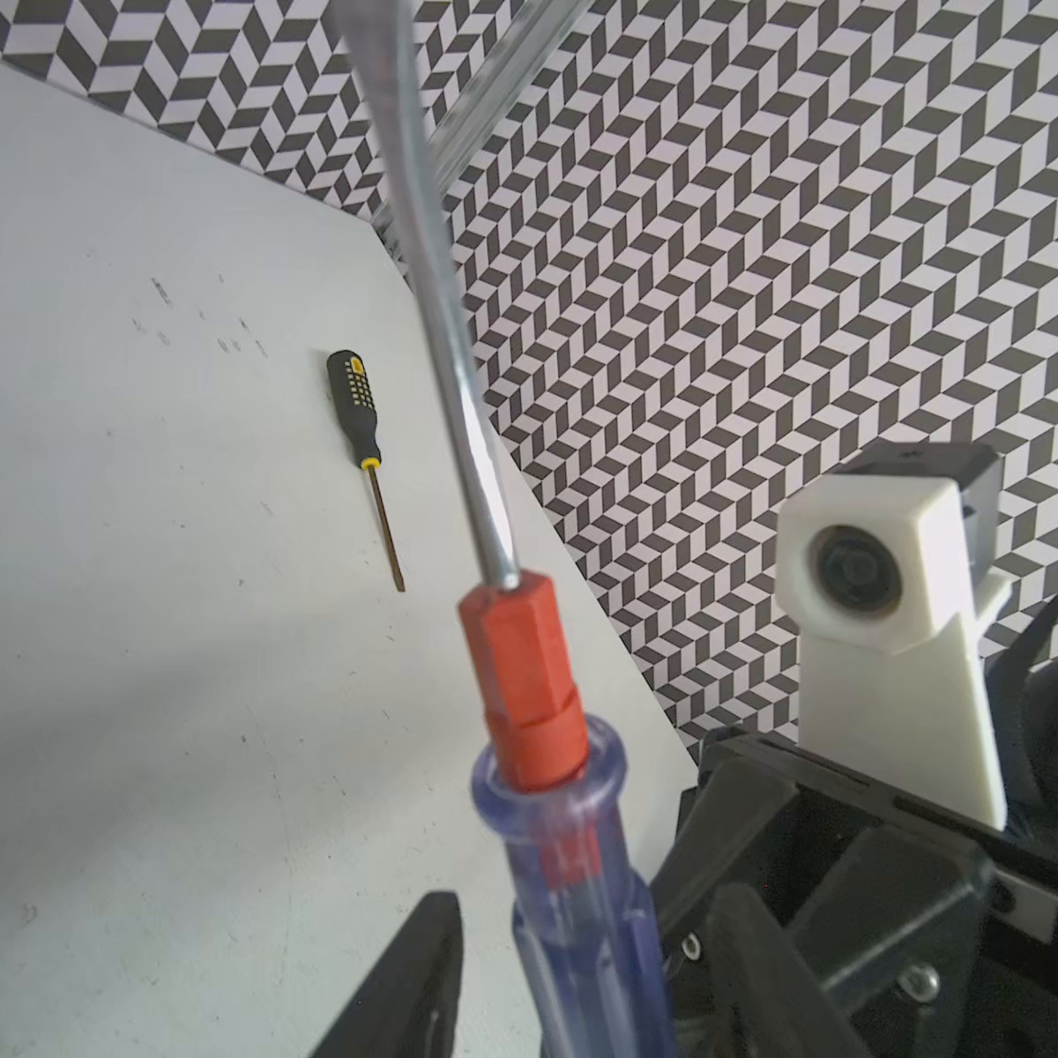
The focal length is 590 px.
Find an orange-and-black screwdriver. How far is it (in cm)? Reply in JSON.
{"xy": [346, 376], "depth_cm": 46.1}
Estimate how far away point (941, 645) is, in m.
0.124
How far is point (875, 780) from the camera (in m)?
0.146
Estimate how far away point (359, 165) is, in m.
0.640
